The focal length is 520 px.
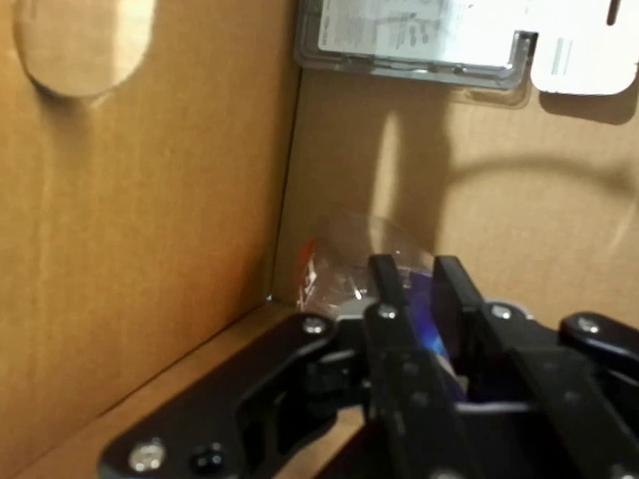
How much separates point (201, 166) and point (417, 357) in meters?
0.146

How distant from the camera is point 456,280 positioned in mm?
153

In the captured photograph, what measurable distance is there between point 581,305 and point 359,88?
179mm

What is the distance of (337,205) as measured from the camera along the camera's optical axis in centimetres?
32.2

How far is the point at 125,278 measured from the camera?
0.594ft

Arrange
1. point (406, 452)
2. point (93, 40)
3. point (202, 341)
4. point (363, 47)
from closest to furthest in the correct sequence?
point (406, 452) → point (93, 40) → point (202, 341) → point (363, 47)

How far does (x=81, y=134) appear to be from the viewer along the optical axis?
0.147 meters

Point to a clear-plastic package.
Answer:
[419,30]

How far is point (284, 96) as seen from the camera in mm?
299

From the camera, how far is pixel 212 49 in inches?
8.30

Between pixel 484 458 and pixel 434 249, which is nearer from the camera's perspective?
pixel 484 458

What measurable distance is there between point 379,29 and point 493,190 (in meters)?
0.111

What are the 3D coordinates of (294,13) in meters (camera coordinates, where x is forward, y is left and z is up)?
(0.291, 0.014, 0.126)

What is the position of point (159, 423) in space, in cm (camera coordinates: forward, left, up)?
(9.0, 2.8, -3.2)

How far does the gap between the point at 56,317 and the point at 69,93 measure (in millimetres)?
65

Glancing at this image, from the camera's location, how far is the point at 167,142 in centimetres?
19.1

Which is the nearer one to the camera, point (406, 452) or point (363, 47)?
point (406, 452)

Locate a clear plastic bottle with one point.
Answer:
(330, 275)

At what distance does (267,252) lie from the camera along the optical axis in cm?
32.1
